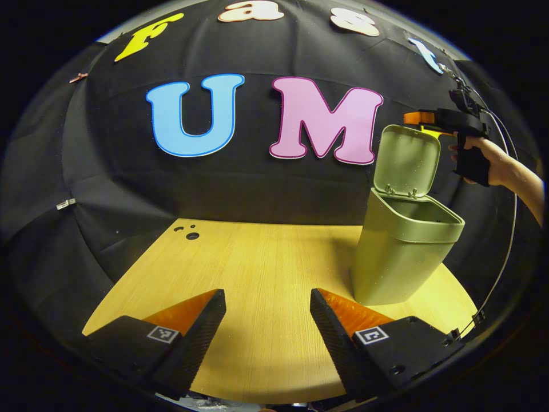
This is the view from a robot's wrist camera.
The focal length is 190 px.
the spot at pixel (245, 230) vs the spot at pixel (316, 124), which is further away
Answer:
spot at pixel (245, 230)
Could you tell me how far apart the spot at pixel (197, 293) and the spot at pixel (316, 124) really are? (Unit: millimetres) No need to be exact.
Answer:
614
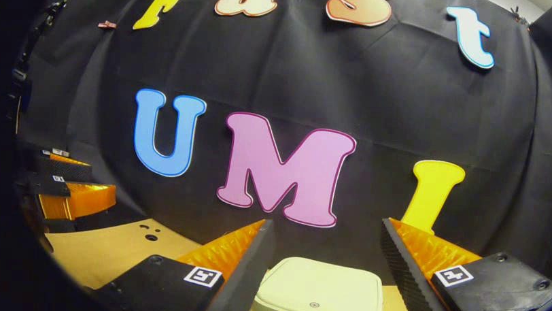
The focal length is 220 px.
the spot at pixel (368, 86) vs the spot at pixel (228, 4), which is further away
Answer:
spot at pixel (228, 4)
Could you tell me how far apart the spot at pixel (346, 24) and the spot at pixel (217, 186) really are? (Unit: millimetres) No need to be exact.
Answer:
639
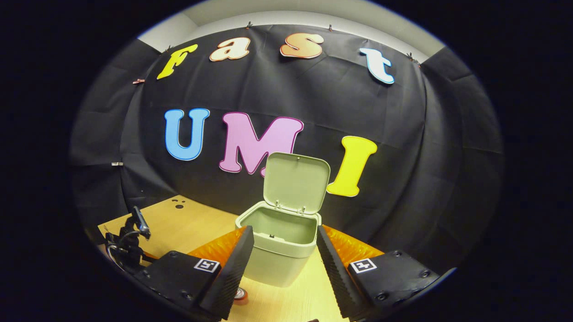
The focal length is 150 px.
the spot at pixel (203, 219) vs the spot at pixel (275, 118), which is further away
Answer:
spot at pixel (203, 219)
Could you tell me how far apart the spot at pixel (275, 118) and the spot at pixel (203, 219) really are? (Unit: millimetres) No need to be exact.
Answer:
693
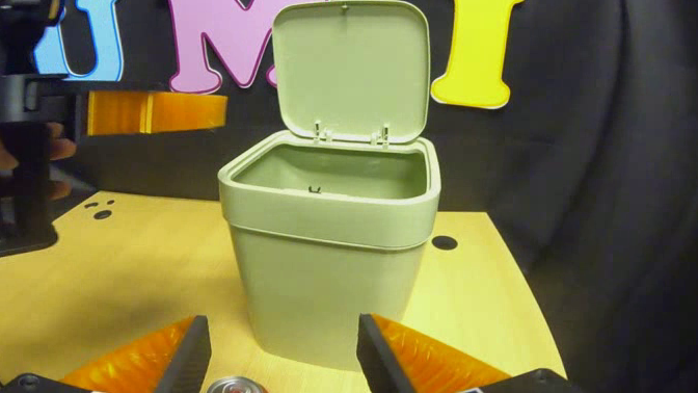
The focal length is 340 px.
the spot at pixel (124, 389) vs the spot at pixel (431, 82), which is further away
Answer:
spot at pixel (431, 82)
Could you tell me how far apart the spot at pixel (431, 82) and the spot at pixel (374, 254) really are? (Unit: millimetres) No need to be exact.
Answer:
404
